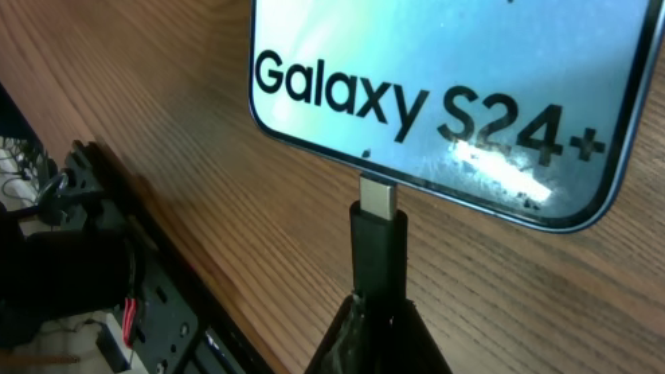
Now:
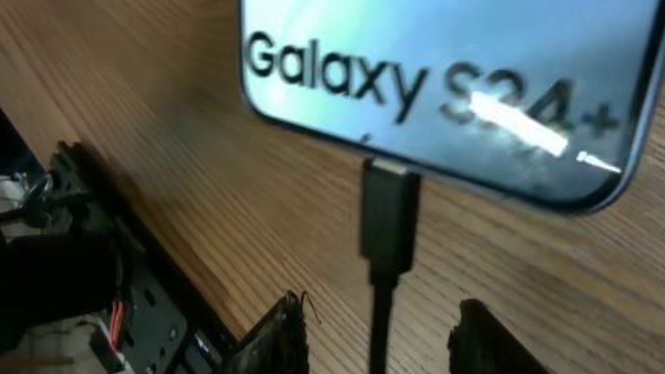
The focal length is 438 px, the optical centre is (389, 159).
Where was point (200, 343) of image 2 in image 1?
[211, 341]
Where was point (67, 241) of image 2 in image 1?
[82, 238]
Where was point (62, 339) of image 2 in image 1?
[69, 337]
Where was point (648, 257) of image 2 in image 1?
[656, 260]
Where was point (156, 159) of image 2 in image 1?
[169, 159]
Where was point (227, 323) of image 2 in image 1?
[238, 322]
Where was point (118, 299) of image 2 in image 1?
[131, 296]
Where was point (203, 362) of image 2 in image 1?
[213, 359]
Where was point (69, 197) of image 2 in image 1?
[83, 194]
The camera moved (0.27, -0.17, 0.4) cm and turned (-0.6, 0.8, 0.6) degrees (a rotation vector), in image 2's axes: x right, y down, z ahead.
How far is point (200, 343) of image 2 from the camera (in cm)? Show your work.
Same point in image 1: (211, 341)
Lens distortion: small
Corrected for the turn = (211, 341) rotated by (0.6, -0.8, -0.6) degrees = (207, 339)
Shift in x = 207 - 200 = 7 px, too small to triangulate
Depth by eye ≈ 30.9 cm
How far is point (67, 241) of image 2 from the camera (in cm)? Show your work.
Same point in image 1: (82, 238)
Lens distortion: small
Corrected for the turn = (82, 238) rotated by (0.6, -0.8, -0.6) degrees = (74, 237)
Shift in x = 74 - 67 = 7 px, too small to triangulate
Depth by eye ≈ 31.1 cm
